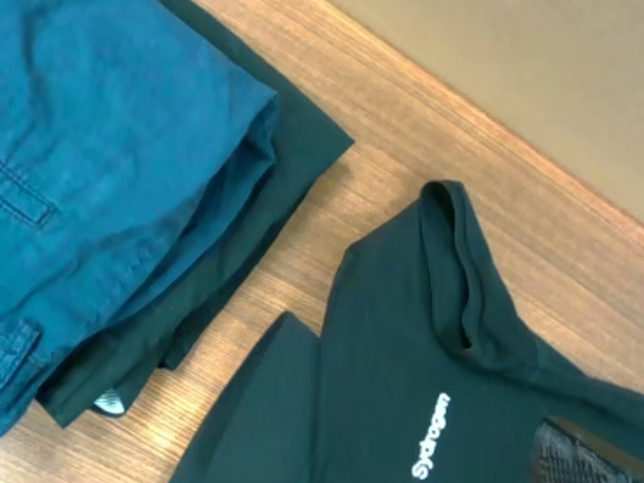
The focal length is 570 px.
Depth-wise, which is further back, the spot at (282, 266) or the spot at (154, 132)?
spot at (282, 266)
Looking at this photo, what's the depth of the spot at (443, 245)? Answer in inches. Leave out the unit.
18.0
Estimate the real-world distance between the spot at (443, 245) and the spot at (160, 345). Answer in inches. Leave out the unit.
9.4
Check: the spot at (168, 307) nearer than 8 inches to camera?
no
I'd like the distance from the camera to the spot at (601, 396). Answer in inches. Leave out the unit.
19.3
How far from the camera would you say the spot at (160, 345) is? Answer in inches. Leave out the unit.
12.8
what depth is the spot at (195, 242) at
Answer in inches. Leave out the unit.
12.4
